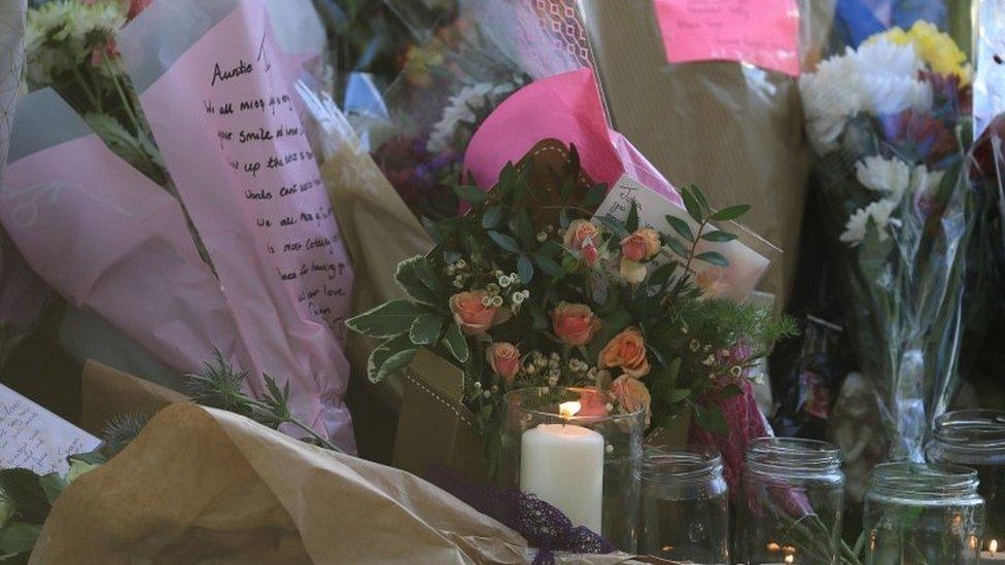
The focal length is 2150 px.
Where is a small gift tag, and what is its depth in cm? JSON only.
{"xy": [706, 274], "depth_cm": 144.4}
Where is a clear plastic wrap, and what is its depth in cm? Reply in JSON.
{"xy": [898, 212], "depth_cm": 171.4}
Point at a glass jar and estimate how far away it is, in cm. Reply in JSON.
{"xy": [577, 457], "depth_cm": 131.0}
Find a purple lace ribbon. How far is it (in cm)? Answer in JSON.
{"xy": [524, 517], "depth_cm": 128.1}
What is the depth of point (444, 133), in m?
1.614
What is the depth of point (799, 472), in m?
1.392
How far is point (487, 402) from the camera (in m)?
1.425
